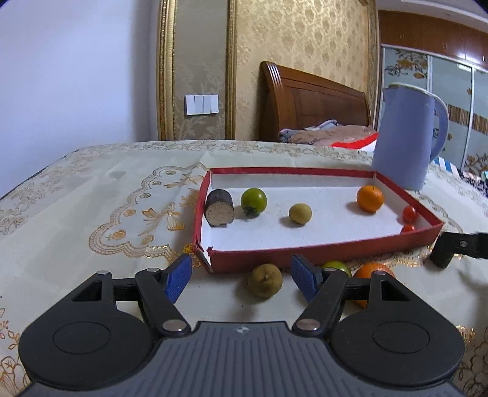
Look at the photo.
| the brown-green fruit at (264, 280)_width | 3.0 cm. |
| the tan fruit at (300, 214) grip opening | 2.8 cm. |
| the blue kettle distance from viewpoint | 38.3 cm. |
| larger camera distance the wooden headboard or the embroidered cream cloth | The wooden headboard. |
